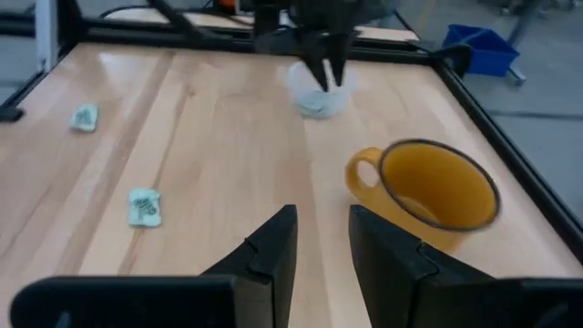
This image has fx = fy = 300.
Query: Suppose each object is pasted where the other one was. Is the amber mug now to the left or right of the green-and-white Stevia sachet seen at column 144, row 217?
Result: left
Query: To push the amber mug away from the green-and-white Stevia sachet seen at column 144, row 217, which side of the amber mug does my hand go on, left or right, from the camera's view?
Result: left
